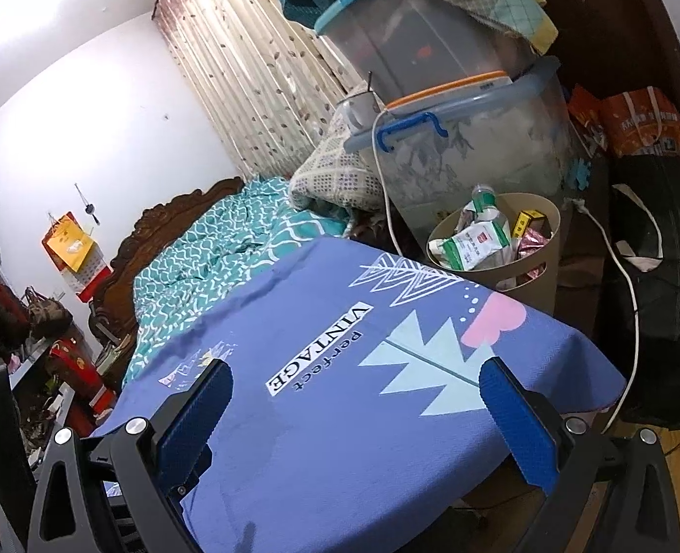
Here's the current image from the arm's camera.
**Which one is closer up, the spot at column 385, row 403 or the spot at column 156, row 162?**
The spot at column 385, row 403

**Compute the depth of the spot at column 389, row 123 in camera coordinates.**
Approximately 1.7 feet

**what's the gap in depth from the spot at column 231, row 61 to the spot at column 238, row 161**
Approximately 2.8 feet

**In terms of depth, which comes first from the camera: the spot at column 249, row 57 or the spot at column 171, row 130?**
The spot at column 249, row 57

